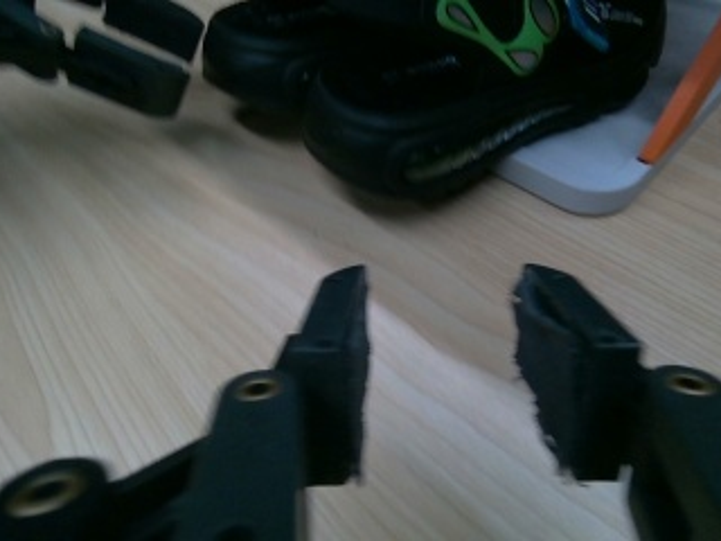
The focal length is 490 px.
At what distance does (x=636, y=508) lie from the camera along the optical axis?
66mm

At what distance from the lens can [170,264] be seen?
7.81 inches

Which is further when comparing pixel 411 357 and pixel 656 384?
pixel 411 357

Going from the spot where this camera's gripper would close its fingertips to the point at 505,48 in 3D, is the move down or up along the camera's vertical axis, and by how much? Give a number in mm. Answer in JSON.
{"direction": "up", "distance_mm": 84}

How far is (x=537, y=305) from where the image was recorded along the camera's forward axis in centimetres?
8.7

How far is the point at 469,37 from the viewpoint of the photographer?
0.16 meters

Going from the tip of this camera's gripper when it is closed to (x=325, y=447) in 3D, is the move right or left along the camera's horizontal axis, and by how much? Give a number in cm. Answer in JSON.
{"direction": "left", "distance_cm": 2.4}

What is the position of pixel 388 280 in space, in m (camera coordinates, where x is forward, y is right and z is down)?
(0.181, 0.011, 0.004)

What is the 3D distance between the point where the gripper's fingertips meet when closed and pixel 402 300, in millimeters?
64

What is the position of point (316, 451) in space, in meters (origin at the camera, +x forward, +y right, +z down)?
(0.076, -0.007, 0.028)

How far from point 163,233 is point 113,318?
0.04 meters

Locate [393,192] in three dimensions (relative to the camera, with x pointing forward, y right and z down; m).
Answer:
(0.179, 0.012, -0.028)

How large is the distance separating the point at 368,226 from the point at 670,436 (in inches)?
6.01

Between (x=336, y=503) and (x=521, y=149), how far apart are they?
0.15m

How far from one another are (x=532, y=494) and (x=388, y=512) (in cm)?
4.0

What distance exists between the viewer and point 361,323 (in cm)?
8.8

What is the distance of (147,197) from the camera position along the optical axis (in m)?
0.23

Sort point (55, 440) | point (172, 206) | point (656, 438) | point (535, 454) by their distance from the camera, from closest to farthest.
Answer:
point (656, 438) < point (535, 454) < point (55, 440) < point (172, 206)

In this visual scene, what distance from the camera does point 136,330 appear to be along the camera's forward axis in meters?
0.18

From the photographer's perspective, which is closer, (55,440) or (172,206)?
(55,440)

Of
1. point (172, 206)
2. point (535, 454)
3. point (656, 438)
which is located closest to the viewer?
point (656, 438)

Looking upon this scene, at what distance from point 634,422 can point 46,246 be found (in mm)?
223

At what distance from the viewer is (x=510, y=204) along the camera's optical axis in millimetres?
200

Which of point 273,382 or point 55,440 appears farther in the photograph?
point 55,440

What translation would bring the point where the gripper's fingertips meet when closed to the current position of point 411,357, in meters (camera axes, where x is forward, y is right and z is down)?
(0.049, -0.002, 0.022)

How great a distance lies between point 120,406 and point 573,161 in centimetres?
18.9

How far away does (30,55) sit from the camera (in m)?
0.18
